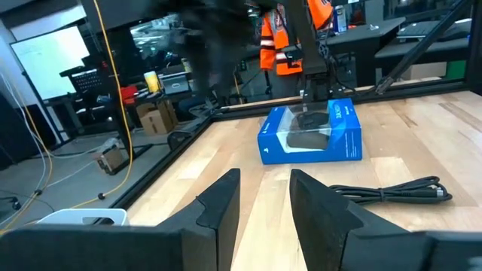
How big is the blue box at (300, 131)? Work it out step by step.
Physical size ≈ 17.8 cm
Endpoints: (259, 134), (360, 129)
Size in pixels = sqrt((360 - 259)^2 + (134 - 129)^2) = 101 px
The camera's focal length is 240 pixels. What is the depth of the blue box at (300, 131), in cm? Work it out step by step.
Depth = focal length * physical size / size in pixels = 240 * 17.8 / 101 = 42.3 cm
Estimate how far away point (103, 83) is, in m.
2.502
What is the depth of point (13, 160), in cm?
343.2
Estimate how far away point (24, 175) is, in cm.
325.1
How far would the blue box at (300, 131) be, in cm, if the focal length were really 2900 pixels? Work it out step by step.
Depth = focal length * physical size / size in pixels = 2900 * 17.8 / 101 = 511.1 cm
